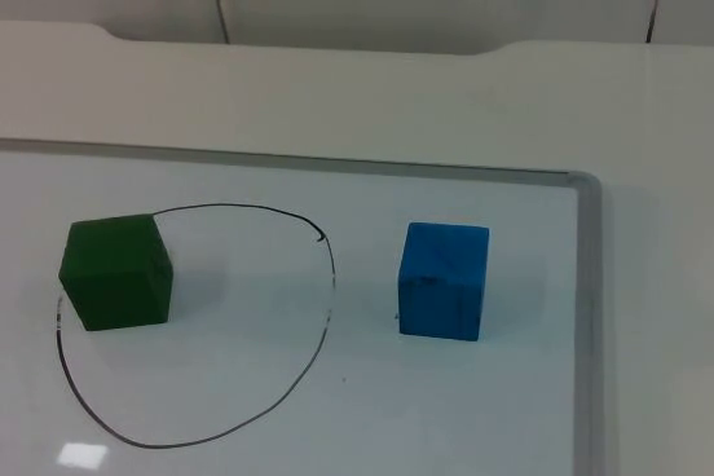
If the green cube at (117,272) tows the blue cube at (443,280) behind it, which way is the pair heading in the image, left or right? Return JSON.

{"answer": "left"}

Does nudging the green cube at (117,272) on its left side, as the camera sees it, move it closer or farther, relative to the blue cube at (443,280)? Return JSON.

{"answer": "closer"}

